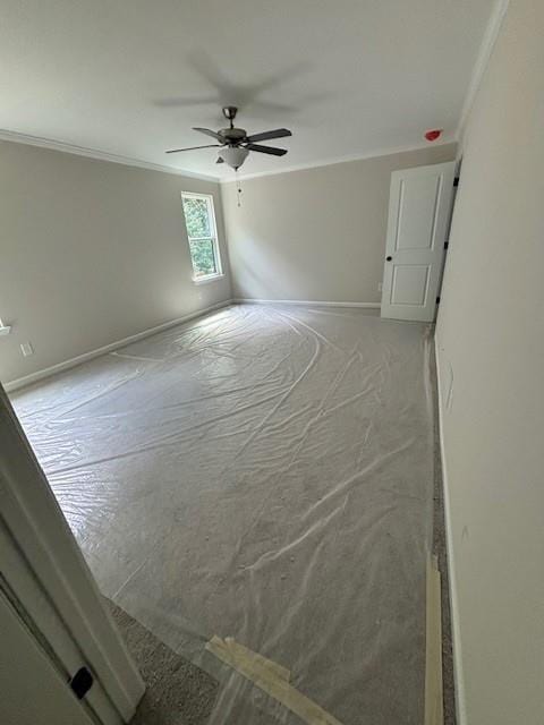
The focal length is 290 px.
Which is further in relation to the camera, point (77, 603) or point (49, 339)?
point (49, 339)

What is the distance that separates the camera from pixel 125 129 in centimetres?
284

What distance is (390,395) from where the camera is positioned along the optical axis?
241 centimetres

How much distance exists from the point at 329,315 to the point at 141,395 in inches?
124

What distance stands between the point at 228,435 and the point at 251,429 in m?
0.17

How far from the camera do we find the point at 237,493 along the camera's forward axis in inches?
63.8

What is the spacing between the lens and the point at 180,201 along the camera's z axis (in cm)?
464

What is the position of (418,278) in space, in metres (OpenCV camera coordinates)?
(2.02, -1.16, 4.01)

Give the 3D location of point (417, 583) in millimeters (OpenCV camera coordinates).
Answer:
(573, 872, 1147)

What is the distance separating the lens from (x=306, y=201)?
484 cm

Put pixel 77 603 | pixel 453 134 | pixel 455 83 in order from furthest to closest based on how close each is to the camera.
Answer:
pixel 453 134
pixel 455 83
pixel 77 603

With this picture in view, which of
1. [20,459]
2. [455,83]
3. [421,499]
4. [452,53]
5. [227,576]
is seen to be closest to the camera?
[20,459]

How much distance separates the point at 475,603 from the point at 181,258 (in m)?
5.06

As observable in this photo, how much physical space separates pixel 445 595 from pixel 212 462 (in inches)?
51.4

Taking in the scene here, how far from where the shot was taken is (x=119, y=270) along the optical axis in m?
3.85

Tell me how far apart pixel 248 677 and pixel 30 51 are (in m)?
3.15

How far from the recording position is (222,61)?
186 cm

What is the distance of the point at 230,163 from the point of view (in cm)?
284

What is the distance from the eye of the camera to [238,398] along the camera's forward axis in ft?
8.39

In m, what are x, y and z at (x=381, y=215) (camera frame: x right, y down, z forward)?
(1.68, -2.26, 4.48)

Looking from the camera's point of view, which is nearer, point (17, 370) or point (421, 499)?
point (421, 499)

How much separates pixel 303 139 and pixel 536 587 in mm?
4230

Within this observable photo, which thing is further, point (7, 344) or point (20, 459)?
point (7, 344)
